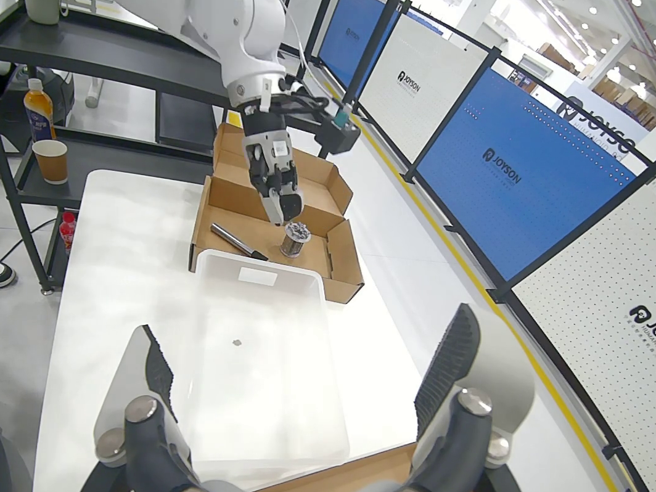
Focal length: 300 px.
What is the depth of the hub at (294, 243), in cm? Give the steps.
Physical span ≈ 7.2 cm
Edges: (291, 257), (300, 222)
Span in pixels = √((300 − 291)² + (257 − 222)²) = 36 px
Depth = focal length × physical span / span in pixels = 300 × 7.2 / 36 = 60.0 cm
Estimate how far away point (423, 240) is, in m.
2.095
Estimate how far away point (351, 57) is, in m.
3.036
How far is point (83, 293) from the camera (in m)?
0.405
